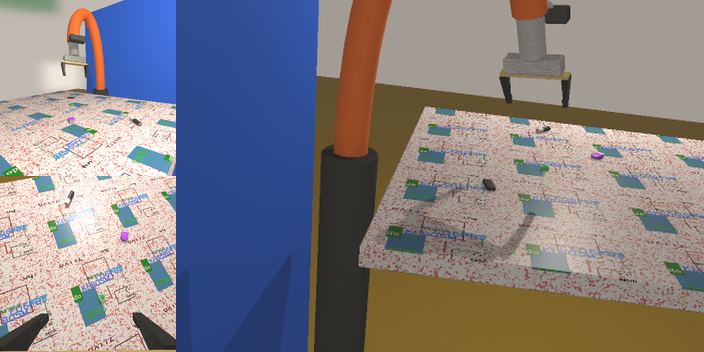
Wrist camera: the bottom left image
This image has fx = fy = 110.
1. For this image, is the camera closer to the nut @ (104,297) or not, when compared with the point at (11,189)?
yes
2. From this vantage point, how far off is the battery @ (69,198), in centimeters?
29.7 cm
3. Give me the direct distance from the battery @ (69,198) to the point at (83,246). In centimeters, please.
13.4 cm
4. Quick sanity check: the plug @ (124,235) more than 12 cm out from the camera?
yes
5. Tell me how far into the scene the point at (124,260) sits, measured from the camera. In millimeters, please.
260 mm
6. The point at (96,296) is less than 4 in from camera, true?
no
